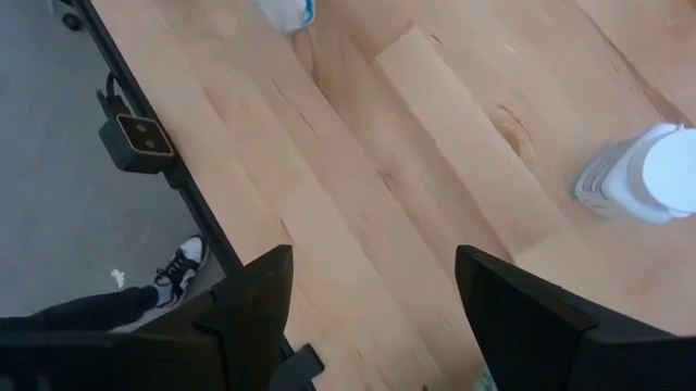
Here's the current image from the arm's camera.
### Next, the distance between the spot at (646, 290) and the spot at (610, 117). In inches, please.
about 4.7 in

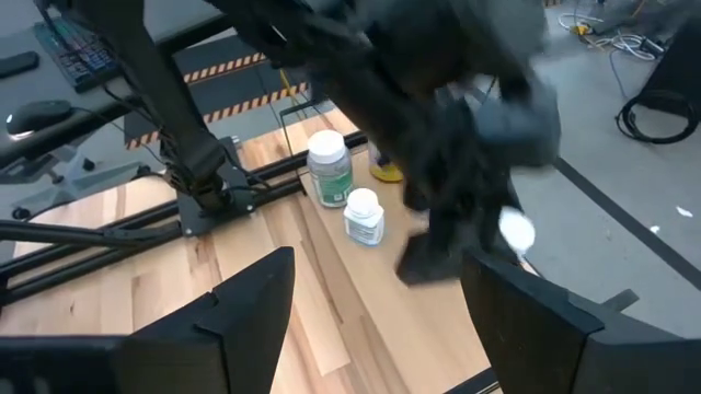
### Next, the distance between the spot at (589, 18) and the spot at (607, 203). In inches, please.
about 68.0 in

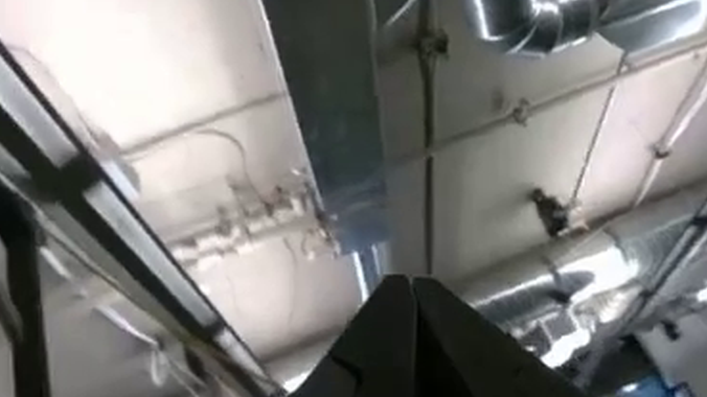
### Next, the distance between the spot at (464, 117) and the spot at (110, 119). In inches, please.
about 43.2 in

